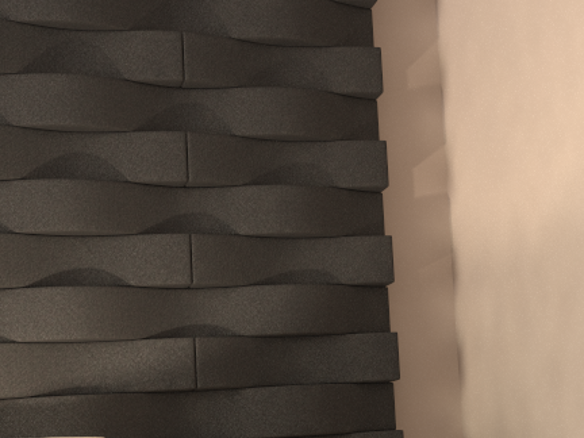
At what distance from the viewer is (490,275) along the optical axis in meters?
2.35

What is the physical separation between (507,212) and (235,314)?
0.56 m

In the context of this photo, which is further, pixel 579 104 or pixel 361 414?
pixel 361 414

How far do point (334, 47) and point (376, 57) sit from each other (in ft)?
0.29

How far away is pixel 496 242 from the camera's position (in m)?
2.32

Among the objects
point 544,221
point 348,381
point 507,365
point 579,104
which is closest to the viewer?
point 579,104

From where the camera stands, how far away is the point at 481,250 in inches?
94.3

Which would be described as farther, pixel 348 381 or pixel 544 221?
pixel 348 381

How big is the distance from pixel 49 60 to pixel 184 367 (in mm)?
630

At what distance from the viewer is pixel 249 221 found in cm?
242

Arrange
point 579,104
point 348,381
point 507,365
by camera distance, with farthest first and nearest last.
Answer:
point 348,381 → point 507,365 → point 579,104

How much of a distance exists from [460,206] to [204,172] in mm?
531

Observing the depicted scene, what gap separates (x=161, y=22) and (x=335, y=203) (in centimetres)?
48

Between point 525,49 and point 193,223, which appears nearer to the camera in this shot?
point 525,49

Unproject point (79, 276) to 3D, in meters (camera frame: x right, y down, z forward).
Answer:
(-0.38, 0.11, 2.35)

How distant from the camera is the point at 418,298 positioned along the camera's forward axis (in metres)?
2.54

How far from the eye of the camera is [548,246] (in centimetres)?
207

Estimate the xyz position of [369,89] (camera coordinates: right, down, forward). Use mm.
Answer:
(163, -267, 2518)

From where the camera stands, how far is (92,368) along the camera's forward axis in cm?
232

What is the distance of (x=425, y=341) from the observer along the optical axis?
2.53 metres

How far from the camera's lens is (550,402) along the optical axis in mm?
2054

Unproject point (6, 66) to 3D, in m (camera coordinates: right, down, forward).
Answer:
(-0.51, -0.27, 2.38)

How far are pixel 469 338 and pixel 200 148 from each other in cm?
66
